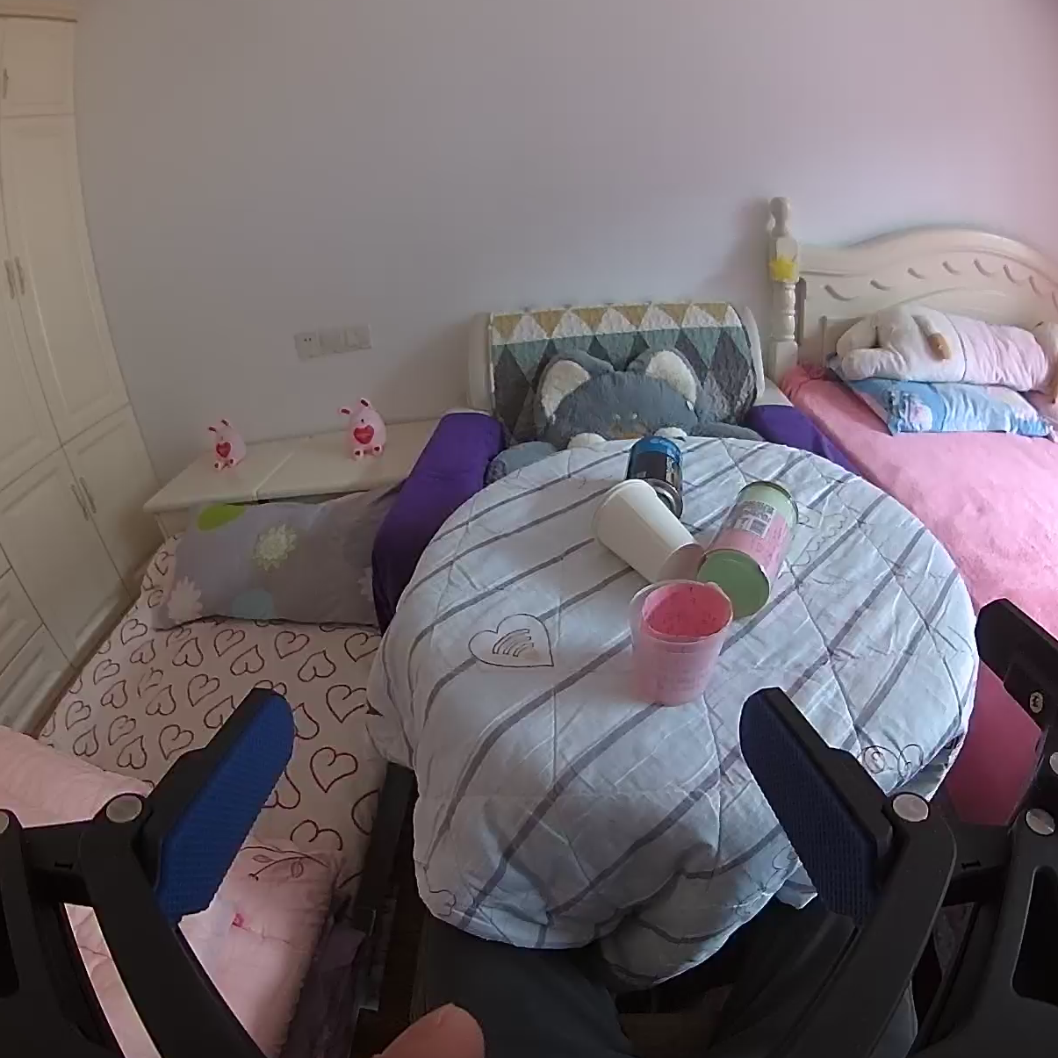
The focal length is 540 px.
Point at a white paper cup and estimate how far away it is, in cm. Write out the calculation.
Location: (644, 531)
Endpoints: (619, 558), (673, 514)
Size in the image = sqrt((673 - 619)^2 + (558 - 514)^2) = 70 px
Actual size ≈ 6.2 cm
Distance = focal length * actual size / size in the image = 540 * 6.2 / 70 = 47.8 cm
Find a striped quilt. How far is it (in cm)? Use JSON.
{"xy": [586, 749], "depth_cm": 33.9}
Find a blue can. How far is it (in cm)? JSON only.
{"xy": [654, 465], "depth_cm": 54.8}
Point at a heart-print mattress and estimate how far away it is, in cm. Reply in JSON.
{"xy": [192, 661], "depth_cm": 108.2}
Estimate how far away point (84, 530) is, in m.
1.49
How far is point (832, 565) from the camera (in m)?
0.46
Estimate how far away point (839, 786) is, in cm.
7.2
